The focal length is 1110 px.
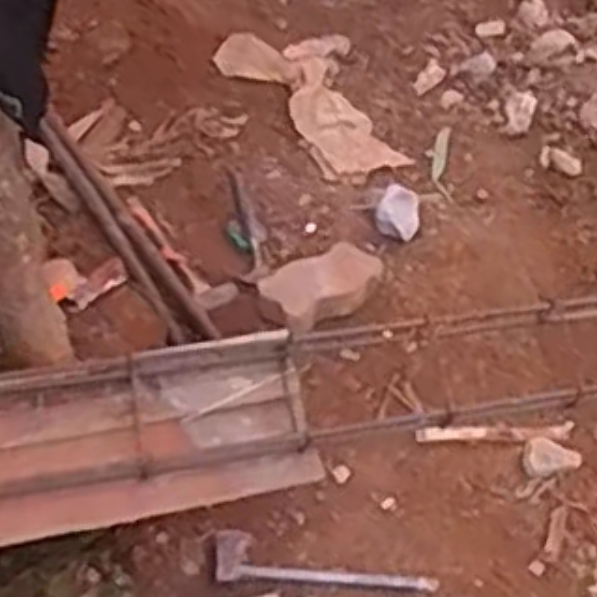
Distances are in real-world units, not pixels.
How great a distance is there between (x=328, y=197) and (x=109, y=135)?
0.445m

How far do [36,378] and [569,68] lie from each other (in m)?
1.486

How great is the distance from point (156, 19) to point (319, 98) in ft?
1.421

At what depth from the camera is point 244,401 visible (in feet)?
4.935

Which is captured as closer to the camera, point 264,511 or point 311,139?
point 264,511

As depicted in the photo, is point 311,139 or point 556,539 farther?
point 311,139

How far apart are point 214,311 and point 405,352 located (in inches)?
13.46

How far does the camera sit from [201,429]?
1.473 metres

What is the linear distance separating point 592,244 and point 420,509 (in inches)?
25.59

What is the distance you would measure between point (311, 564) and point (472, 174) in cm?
87.6

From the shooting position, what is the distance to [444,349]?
1924 mm

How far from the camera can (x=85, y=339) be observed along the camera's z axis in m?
1.783

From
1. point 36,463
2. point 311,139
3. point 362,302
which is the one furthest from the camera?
point 311,139

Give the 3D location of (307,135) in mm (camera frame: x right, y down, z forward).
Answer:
(20, -344, 2338)

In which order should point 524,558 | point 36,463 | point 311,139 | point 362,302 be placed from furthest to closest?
point 311,139
point 362,302
point 524,558
point 36,463

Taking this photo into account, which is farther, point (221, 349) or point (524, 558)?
point (524, 558)

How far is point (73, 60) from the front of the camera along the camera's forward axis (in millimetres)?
2325

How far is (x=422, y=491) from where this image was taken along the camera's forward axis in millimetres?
1849

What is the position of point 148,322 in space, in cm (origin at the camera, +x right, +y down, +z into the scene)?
(-23.2, 3.5, 180.8)

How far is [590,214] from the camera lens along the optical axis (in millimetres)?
2155

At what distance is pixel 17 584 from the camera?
1805 millimetres

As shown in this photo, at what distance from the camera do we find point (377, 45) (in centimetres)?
262.3

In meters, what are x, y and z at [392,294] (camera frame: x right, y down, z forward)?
(0.173, -0.007, 2.048)
